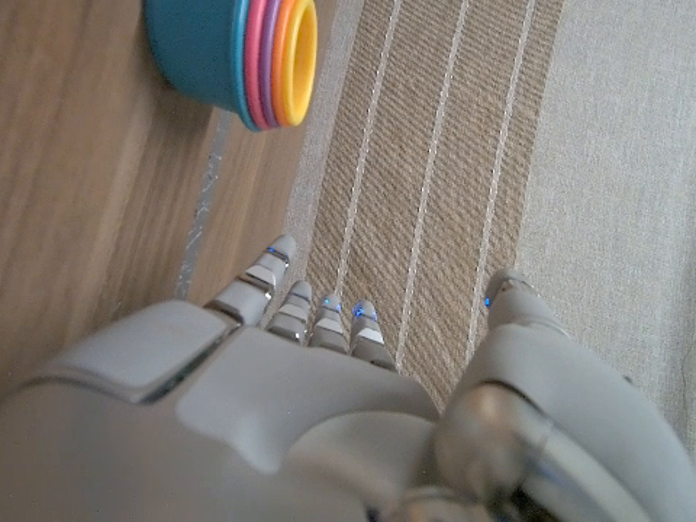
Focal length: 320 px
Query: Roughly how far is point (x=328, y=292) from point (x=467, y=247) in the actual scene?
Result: ~21.8 centimeters
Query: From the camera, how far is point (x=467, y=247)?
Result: ~48.1 centimeters
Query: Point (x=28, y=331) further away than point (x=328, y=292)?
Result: no
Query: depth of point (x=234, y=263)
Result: ~30.9 centimeters
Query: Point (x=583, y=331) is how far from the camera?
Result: ~47.8 centimeters
